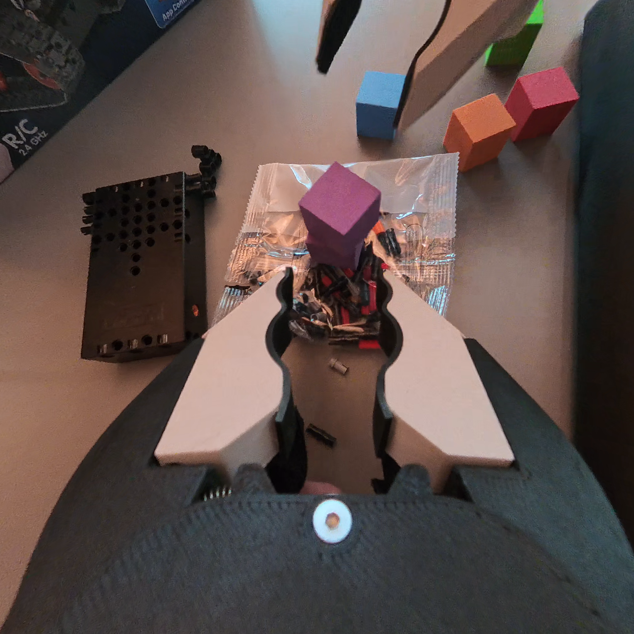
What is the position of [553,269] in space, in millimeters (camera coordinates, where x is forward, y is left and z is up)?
(164, -131, 27)

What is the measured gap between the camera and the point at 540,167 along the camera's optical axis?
178 mm

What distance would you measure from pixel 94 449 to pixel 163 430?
1.3cm

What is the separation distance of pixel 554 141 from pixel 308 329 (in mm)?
191

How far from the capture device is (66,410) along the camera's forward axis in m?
0.19

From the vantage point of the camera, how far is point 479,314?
0.542 ft

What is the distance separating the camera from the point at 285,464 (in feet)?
0.52

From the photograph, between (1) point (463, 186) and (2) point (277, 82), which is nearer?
(1) point (463, 186)

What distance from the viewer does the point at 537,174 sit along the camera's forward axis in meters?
0.18

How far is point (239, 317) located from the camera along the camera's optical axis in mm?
103

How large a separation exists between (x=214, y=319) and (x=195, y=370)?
90 millimetres

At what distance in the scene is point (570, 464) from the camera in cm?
5.9

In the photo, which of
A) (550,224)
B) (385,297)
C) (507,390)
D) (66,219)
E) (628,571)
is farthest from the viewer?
(66,219)

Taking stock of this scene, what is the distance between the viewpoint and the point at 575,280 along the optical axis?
0.16m

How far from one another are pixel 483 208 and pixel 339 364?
0.414 feet

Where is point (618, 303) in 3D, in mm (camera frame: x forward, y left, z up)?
(139, -143, 7)

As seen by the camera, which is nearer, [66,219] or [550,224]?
[550,224]

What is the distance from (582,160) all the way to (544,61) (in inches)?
3.35

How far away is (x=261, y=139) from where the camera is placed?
214mm

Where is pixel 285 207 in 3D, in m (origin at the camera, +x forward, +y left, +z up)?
(0.193, 0.020, 0.069)

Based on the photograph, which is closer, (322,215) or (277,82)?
(322,215)

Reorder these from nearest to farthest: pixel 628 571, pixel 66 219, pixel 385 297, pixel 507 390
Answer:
pixel 628 571
pixel 507 390
pixel 385 297
pixel 66 219

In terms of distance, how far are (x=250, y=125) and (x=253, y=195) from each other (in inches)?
2.39
